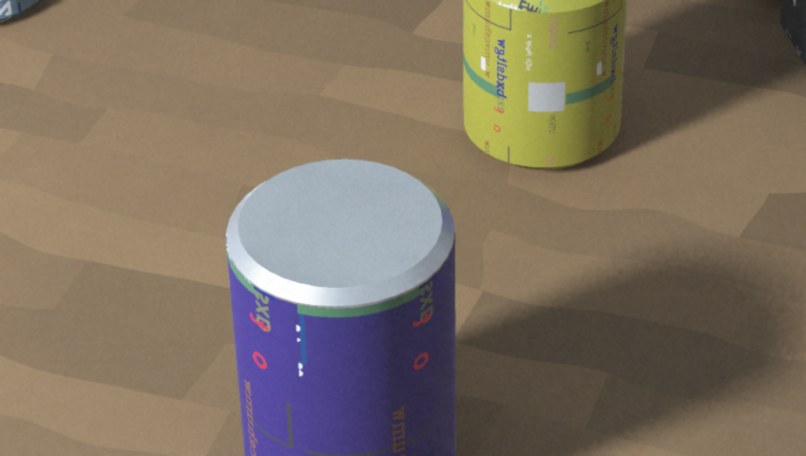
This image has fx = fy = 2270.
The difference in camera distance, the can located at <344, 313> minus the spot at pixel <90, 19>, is -314 mm.
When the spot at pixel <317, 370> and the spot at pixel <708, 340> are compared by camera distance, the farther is the spot at pixel <708, 340>.
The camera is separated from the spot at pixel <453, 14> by 1021 mm.
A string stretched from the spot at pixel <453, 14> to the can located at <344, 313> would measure 338 mm.
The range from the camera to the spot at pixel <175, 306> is 870 mm.
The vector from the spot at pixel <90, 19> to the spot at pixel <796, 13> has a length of 313 mm.
